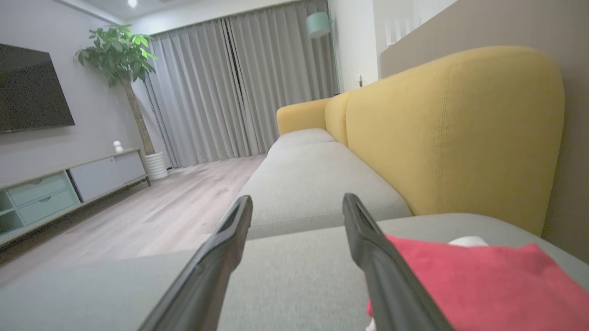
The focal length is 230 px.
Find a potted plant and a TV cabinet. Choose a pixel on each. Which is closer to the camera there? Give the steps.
Potted plant: pixel (120, 55), depth ~ 264.3 cm
TV cabinet: pixel (69, 184), depth ~ 187.8 cm
Compare the depths: 187.8 < 264.3
Answer: TV cabinet
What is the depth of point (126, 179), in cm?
251.1
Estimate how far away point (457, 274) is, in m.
0.21
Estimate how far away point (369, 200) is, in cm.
61.6
